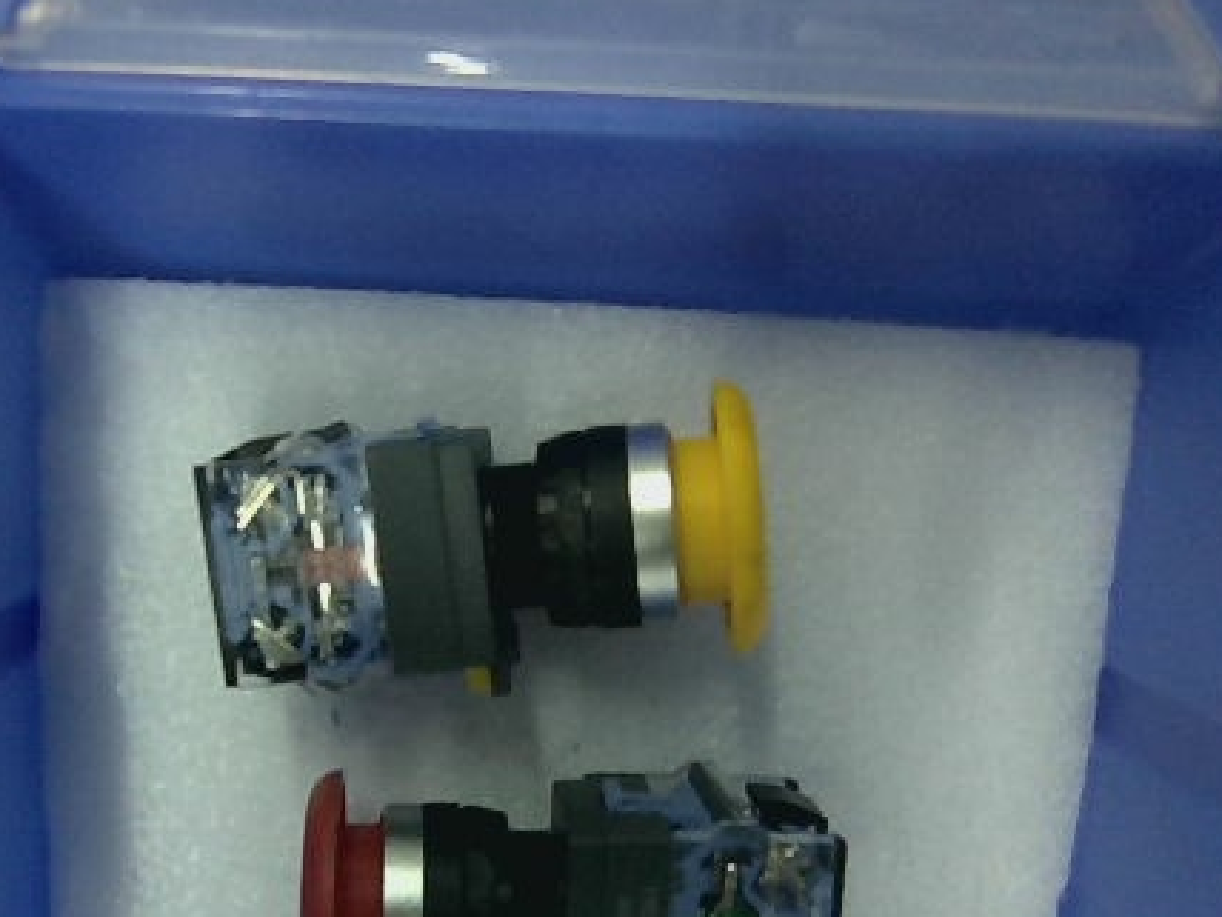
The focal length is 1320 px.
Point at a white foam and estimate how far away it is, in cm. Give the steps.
Location: (943, 464)
Edges: (50, 780), (1071, 824)
Size in the image = sqrt((1071 - 50)^2 + (824 - 780)^2) = 1022 px
Actual size: about 16.9 cm
Depth = focal length * actual size / size in the image = 1320 * 16.9 / 1022 = 21.8 cm
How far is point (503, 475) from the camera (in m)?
0.19
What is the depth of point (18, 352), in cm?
20.7
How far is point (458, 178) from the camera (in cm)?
18.1
